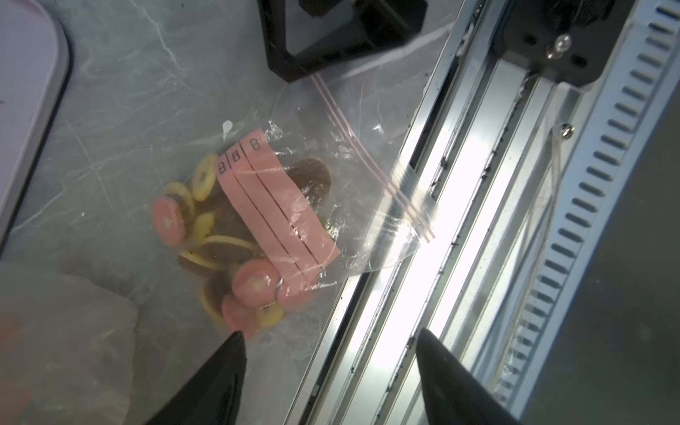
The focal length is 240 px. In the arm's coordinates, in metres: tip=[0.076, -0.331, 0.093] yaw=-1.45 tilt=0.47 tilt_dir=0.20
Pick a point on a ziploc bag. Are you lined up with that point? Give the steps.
Ziploc bag: pixel (283, 205)
Spot straight below the gripper: (337, 282)
Error right in the picture ≈ -0.029 m
Error up in the picture ≈ 0.052 m
Picture right, in the arm's axes = (cos(yaw), sin(yaw)) = (cos(-1.45), sin(-1.45)) = (0.121, -0.993)
Picture up, in the arm's axes = (-sin(yaw), cos(yaw)) = (0.993, 0.121)
Move = error right * picture right + error up * picture up = -0.029 * (0.121, -0.993) + 0.052 * (0.993, 0.121) = (0.048, 0.035) m
New position = tip + move = (0.076, -0.331) + (0.048, 0.035) = (0.124, -0.296) m
Distance to move = sqrt(0.048^2 + 0.035^2) = 0.059 m
Lined up (within 0.02 m)? 0.059 >= 0.02, so no
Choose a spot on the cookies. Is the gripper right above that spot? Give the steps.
Cookies: pixel (205, 236)
Spot straight below the gripper: (337, 282)
Error right in the picture ≈ -0.078 m
Error up in the picture ≈ 0.035 m
Picture right, in the arm's axes = (cos(yaw), sin(yaw)) = (cos(-1.45), sin(-1.45)) = (0.121, -0.993)
Picture up, in the arm's axes = (-sin(yaw), cos(yaw)) = (0.993, 0.121)
Move = error right * picture right + error up * picture up = -0.078 * (0.121, -0.993) + 0.035 * (0.993, 0.121) = (0.025, 0.082) m
New position = tip + move = (0.076, -0.331) + (0.025, 0.082) = (0.101, -0.249) m
Distance to move = sqrt(0.025^2 + 0.082^2) = 0.086 m
Lined up (within 0.02 m)? 0.086 >= 0.02, so no
